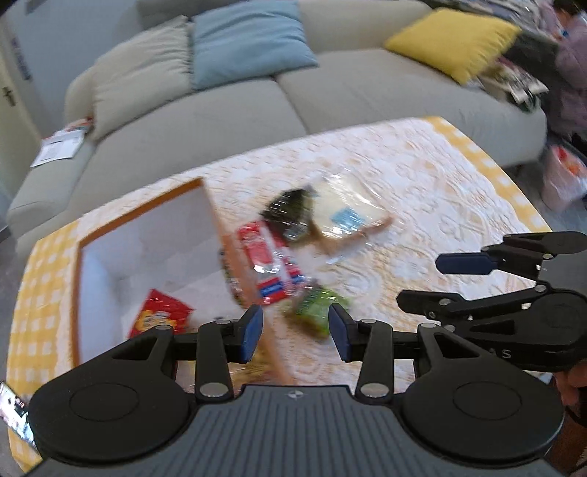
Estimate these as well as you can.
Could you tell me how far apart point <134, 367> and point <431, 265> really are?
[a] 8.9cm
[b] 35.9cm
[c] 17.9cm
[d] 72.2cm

[b]

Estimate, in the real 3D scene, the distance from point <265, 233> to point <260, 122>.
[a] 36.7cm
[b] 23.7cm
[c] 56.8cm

[a]

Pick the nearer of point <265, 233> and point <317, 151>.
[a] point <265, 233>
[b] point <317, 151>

[a]

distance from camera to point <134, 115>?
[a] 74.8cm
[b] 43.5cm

[a]

